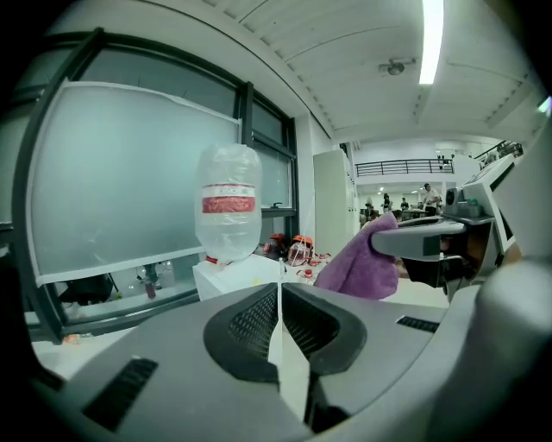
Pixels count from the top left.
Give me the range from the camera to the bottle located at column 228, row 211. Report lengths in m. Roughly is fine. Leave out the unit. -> 0.42
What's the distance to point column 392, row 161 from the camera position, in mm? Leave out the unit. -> 5506
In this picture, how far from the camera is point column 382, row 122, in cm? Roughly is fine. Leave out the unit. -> 186
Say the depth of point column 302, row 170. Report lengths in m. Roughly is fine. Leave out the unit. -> 1.76
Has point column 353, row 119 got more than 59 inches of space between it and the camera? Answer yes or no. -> yes
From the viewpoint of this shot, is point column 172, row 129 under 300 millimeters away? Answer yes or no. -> no
